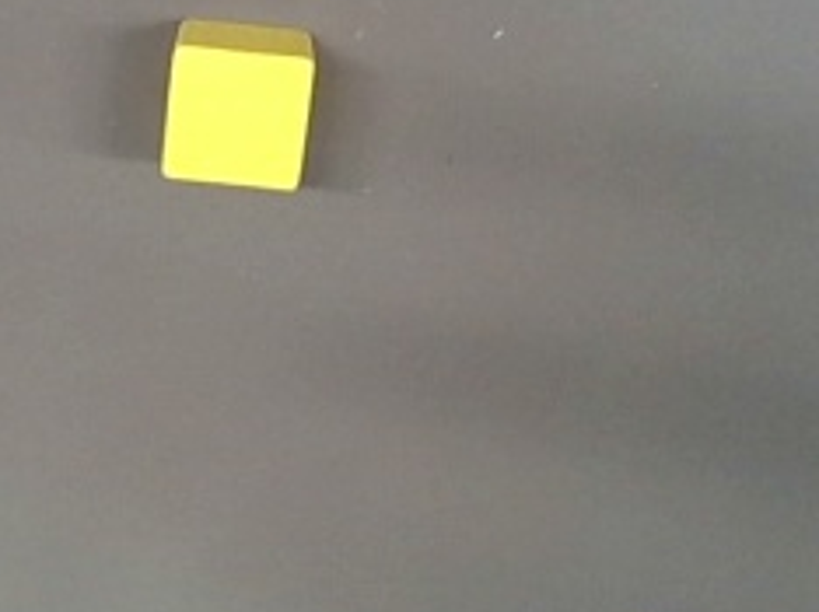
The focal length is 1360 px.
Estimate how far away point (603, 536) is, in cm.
58.6
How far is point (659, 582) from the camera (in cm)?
59.2
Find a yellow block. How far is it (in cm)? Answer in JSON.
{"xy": [236, 124], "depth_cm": 47.9}
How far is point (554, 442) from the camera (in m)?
0.571
